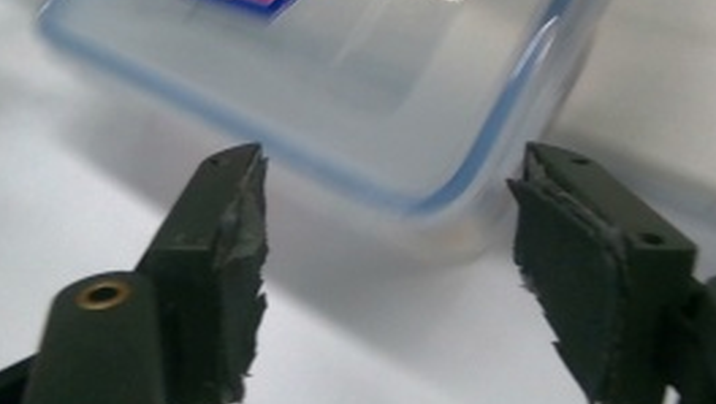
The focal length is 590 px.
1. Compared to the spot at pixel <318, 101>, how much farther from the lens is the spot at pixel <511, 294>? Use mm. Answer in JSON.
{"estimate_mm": 29}
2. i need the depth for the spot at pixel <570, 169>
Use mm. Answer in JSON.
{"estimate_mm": 90}
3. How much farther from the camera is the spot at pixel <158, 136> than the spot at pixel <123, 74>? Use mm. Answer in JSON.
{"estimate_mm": 64}
